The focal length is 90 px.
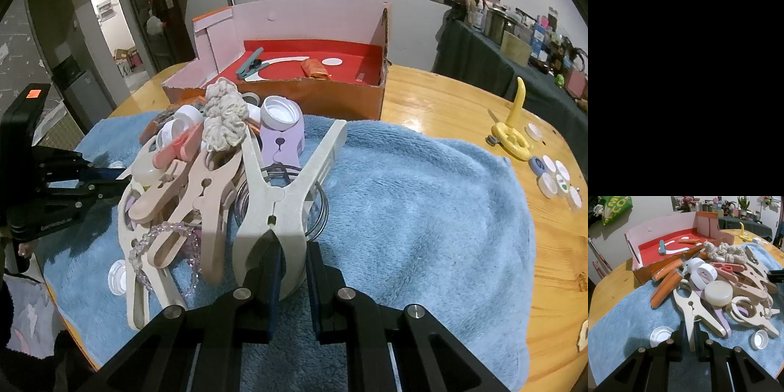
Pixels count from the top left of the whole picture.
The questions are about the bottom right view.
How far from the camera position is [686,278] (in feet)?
0.527

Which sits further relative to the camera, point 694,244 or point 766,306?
point 694,244

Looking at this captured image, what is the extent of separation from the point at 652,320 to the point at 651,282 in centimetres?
8.0

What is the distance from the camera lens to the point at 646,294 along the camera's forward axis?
0.562ft

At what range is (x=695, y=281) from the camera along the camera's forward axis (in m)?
0.132

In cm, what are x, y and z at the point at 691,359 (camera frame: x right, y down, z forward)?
(0.7, 8.7, 10.2)

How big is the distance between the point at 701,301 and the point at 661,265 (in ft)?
0.338

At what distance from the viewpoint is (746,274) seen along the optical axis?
0.126 metres

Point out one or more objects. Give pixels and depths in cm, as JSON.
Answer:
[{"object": "cream clamp", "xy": [694, 307], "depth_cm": 12.6}, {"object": "open orange cardboard box", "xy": [644, 271], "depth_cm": 16.5}, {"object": "round cream lid", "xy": [718, 292], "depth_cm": 11.3}, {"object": "orange wrapped packet", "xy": [689, 241], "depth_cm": 26.9}, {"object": "beige knitted scrunchie", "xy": [729, 253], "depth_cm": 14.0}, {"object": "teal clip", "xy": [662, 246], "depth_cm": 24.1}]

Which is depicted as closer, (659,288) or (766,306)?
(766,306)

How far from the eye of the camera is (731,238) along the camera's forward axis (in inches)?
8.58

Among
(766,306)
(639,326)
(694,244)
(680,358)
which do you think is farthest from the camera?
(694,244)

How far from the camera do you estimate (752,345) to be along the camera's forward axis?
0.309ft

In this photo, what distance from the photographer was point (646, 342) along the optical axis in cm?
11.9

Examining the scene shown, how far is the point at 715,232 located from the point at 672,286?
27.0 cm

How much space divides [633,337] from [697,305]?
0.120 meters

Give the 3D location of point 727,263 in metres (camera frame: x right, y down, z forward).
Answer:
(0.070, -0.054, 0.141)

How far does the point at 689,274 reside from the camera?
6.26 inches
